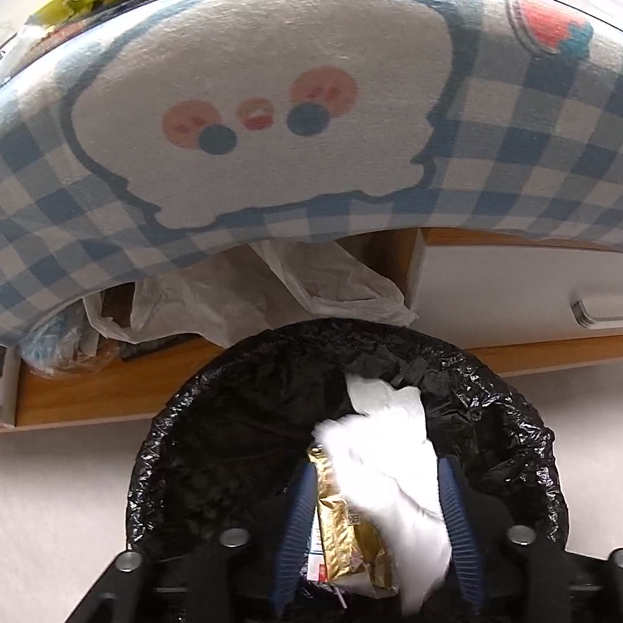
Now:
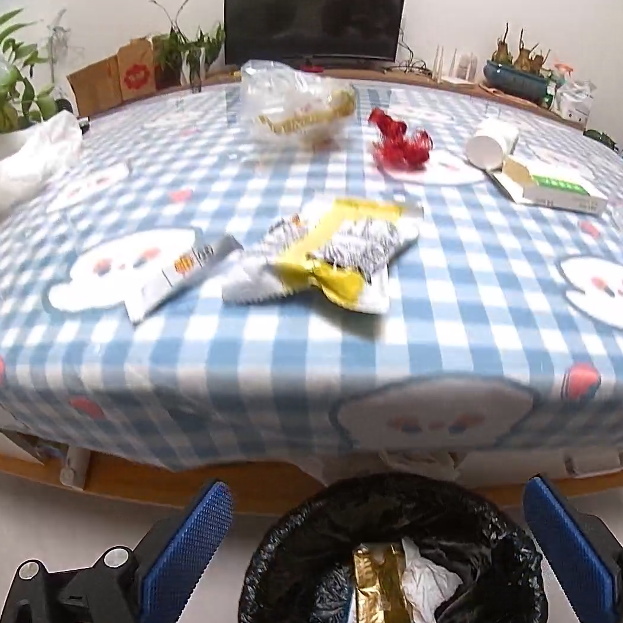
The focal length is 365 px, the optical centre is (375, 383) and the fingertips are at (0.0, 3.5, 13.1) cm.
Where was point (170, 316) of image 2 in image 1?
out of view
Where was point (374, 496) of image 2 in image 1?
[297, 357]
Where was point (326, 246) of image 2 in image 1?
out of view
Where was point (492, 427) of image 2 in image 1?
[386, 119]
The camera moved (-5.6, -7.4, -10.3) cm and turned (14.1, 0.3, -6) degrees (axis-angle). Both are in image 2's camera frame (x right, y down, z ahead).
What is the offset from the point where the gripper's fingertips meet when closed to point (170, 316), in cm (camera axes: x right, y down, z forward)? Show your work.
Same point in image 1: out of view, so can't triangulate
Depth by eye ≈ 16.0 cm
Right of the camera ≈ -10.3 cm
Down from the camera ≈ -3.3 cm
Offset = (right, down, depth) - fingertips = (-10.3, -3.3, 16.0) - (0.0, 3.5, 13.1) = (-10.3, -6.8, 2.9) cm
Is that point where the fingertips would close? no
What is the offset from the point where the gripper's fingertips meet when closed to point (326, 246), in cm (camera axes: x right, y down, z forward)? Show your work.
Same point in image 1: out of view, so can't triangulate
Depth by eye ≈ 17.0 cm
Right of the camera ≈ -2.4 cm
Down from the camera ≈ -6.8 cm
Offset = (right, down, depth) - fingertips = (-2.4, -6.8, 17.0) - (0.0, 3.5, 13.1) = (-2.4, -10.3, 3.9) cm
Is that point where the fingertips would close? no
